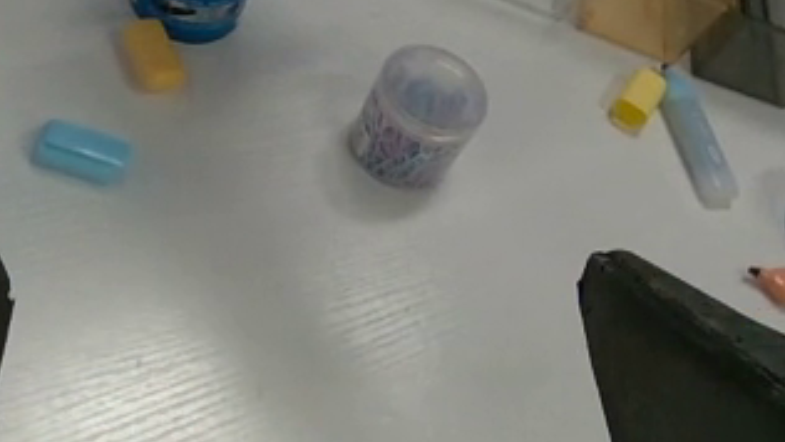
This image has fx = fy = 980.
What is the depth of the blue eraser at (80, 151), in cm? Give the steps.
Physical size ≈ 4.4 cm
Opposite edges: (37, 139), (128, 165)
Size in pixels = sqrt((128 - 37)^2 + (165 - 139)^2) = 95 px
Depth = focal length * physical size / size in pixels = 980 * 4.4 / 95 = 45.4 cm
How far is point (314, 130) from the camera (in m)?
0.524
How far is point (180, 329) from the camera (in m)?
0.437
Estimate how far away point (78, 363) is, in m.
0.414
